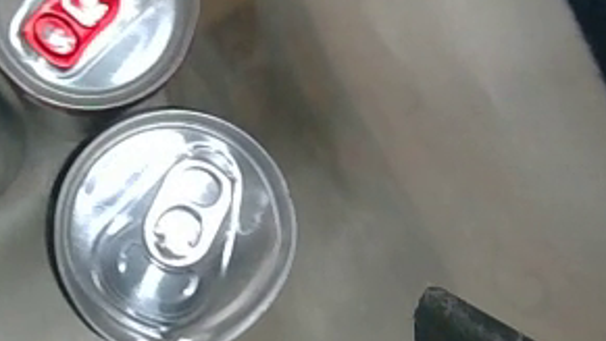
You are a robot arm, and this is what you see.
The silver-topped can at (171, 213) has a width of 5 cm.
